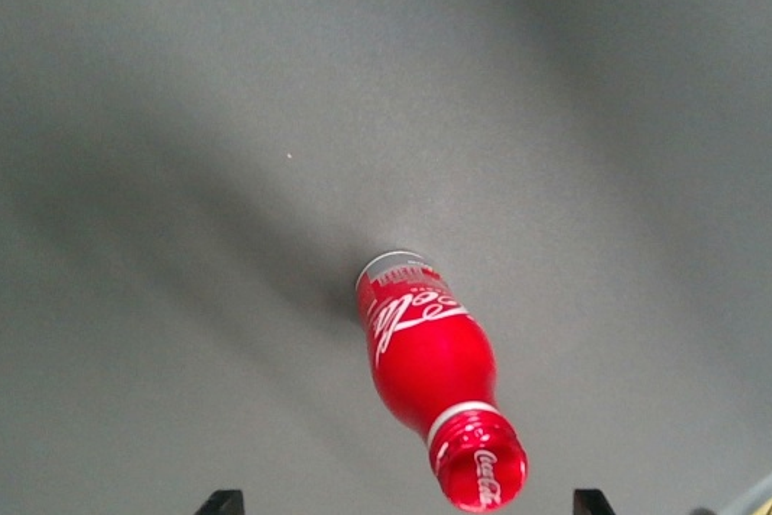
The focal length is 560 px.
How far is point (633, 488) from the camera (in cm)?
42.8
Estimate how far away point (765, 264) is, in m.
0.39
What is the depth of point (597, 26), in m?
0.31
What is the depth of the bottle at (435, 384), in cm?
21.4
